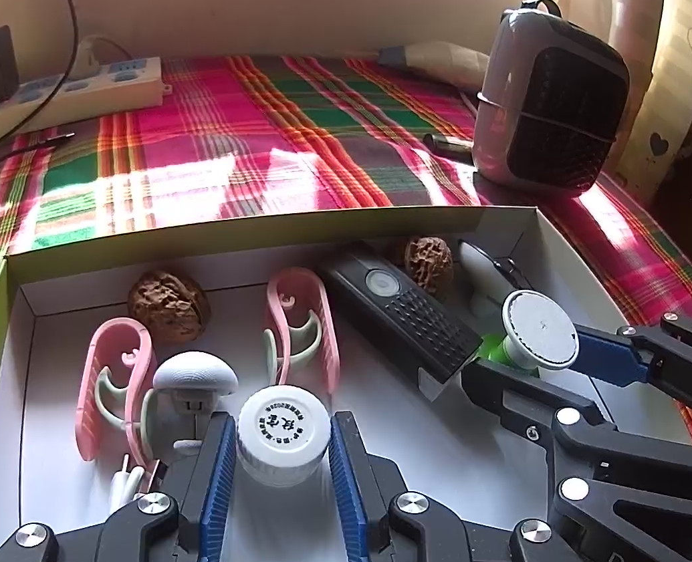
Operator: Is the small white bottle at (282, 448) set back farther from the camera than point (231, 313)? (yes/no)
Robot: No
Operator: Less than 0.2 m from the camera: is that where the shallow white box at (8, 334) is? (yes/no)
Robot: Yes
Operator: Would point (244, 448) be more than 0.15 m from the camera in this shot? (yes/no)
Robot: No
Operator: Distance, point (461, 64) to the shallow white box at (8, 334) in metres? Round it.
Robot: 0.47 m
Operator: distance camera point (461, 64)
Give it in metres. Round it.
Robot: 0.41 m
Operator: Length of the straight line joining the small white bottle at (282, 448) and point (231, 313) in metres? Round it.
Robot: 0.07 m
